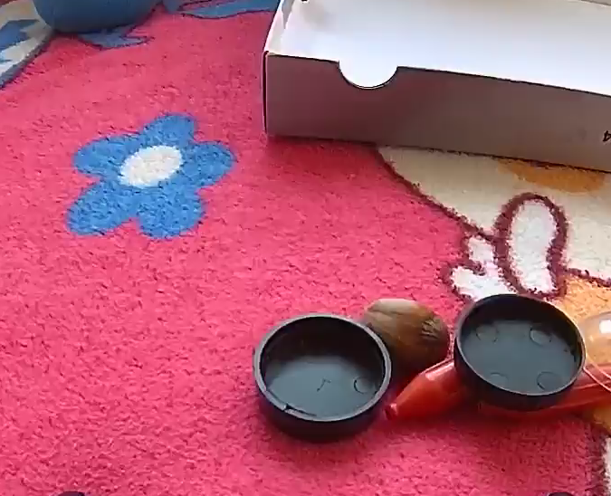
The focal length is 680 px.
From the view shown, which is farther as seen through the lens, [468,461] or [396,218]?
[396,218]

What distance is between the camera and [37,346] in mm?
183

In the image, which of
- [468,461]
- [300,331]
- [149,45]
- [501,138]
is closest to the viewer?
[468,461]

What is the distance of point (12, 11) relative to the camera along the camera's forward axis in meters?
0.39

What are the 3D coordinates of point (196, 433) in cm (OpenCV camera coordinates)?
(-2.7, 4.6, 16.3)

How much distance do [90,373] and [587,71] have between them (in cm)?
28.5

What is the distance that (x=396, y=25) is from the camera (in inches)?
13.97

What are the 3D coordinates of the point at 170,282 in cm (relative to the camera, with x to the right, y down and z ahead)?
(-4.1, 1.0, 20.5)

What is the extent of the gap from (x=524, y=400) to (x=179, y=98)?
203 mm

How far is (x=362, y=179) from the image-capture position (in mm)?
246

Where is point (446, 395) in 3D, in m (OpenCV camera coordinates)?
(0.035, 0.036, 0.163)

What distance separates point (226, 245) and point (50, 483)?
0.318 ft

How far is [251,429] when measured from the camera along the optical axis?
164 millimetres

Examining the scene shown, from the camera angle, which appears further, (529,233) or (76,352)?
(529,233)

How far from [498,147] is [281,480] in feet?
0.52

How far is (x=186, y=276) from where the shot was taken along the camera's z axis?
207mm

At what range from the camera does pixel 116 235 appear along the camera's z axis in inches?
8.73

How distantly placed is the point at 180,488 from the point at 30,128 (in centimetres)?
18.8

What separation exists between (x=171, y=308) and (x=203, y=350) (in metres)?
0.02

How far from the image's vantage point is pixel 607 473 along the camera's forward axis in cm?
15.2

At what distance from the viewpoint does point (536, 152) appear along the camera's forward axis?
251mm

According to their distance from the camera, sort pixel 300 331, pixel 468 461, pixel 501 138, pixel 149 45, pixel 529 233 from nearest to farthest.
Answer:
1. pixel 468 461
2. pixel 300 331
3. pixel 529 233
4. pixel 501 138
5. pixel 149 45
